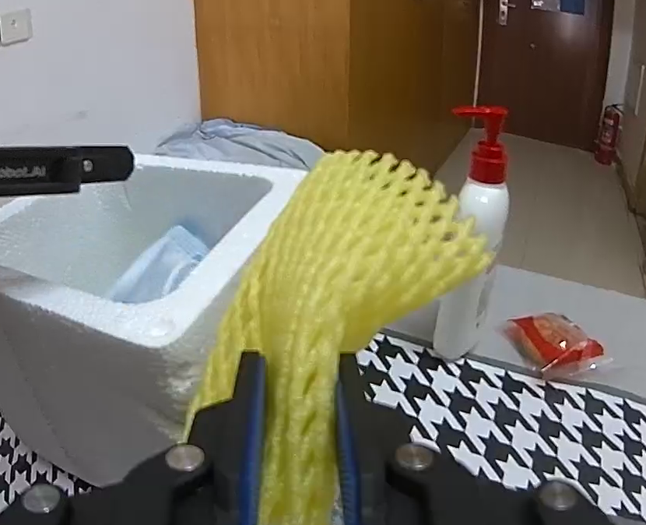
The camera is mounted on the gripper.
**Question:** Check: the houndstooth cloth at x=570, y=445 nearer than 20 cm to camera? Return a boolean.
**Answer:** false

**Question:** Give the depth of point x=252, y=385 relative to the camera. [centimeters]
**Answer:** 10.2

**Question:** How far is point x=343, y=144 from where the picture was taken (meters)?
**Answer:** 1.497

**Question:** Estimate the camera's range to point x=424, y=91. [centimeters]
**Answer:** 218.9

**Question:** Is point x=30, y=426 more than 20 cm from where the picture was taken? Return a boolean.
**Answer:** true

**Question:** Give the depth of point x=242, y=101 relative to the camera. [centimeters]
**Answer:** 158.7

